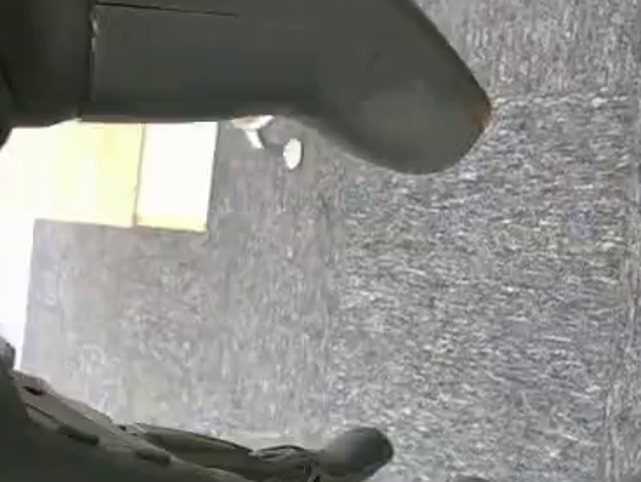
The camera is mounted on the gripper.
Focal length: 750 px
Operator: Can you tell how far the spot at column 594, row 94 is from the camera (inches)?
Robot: Somewhere near 27.4 inches.
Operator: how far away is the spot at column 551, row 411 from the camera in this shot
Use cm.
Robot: Depth: 72.0 centimeters.
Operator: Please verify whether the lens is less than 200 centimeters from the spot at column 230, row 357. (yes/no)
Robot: yes
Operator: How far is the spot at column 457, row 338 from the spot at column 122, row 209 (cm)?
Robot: Roughly 88.8 centimeters.
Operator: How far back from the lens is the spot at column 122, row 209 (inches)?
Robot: About 60.5 inches from the camera.
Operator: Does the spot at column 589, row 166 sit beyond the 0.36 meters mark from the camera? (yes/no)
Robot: yes
